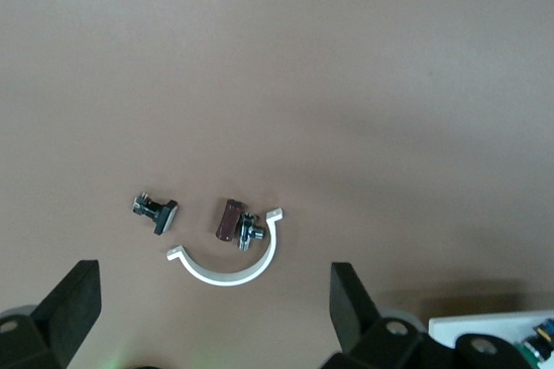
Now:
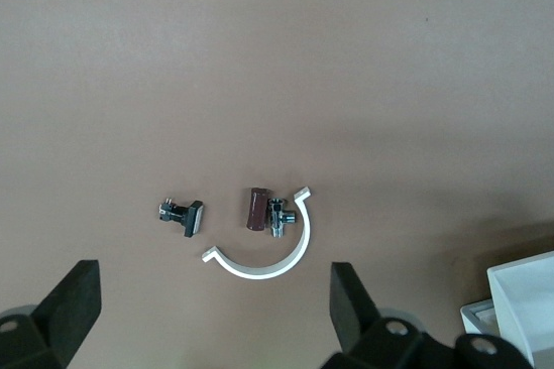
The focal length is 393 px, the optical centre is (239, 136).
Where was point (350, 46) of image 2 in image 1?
[351, 83]
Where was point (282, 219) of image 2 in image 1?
[250, 234]
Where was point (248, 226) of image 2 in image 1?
[217, 234]
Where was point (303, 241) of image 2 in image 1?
[266, 257]
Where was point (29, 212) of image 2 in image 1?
[4, 179]
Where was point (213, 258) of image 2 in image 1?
[177, 258]
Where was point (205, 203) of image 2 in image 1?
[180, 204]
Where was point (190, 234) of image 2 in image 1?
[159, 232]
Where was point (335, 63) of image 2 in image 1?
[333, 96]
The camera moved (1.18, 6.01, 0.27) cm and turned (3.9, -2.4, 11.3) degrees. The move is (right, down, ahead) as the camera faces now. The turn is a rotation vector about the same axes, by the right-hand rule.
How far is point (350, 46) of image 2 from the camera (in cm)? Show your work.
Same point in image 1: (351, 83)
Lens distortion: small
Corrected for the turn = (351, 83) rotated by (-3.9, 2.4, -11.3) degrees = (358, 87)
Parallax in y = 87 - 46 = 41 px
Pixels from centre = 87 - 136 = -49 px
Depth = (focal length * move down - pixels from centre * move ahead) / parallax = (393 * 6.01 - (-49) * 0.27) / 41 = (2361.93 - (-13.23)) / 41 = 2375.16 / 41 = 57.9 cm
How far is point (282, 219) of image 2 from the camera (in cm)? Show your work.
Same point in image 1: (250, 234)
Lens distortion: small
Corrected for the turn = (250, 234) rotated by (-3.9, 2.4, -11.3) degrees = (289, 257)
Parallax in y = 257 - 219 = 38 px
Pixels from centre = 257 - 136 = 121 px
Depth = (focal length * move down - pixels from centre * move ahead) / parallax = (393 * 6.01 - 121 * 0.27) / 38 = (2361.93 - 32.67) / 38 = 2329.26 / 38 = 61.3 cm
